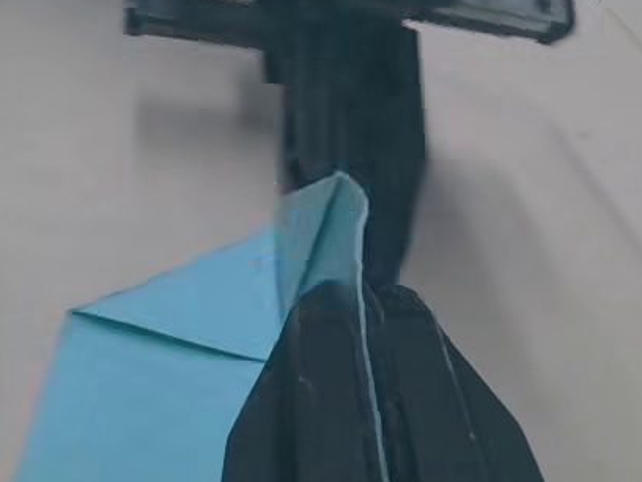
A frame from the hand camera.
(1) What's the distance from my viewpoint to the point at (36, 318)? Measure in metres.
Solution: 0.163
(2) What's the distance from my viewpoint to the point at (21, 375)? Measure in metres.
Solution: 0.154
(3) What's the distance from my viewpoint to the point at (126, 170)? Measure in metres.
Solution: 0.203
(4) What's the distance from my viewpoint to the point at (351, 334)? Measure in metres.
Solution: 0.073
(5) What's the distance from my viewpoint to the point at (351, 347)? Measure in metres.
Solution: 0.072
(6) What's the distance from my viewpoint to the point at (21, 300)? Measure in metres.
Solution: 0.165
